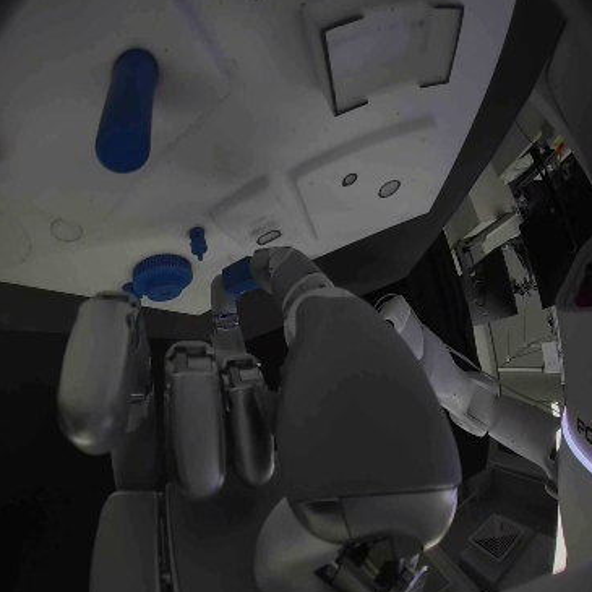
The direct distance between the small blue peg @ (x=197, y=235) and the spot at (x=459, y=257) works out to 67 in.
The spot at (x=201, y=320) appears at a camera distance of 15 in.
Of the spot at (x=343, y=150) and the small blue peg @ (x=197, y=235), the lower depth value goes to the spot at (x=343, y=150).
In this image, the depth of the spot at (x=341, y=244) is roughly 11 in.
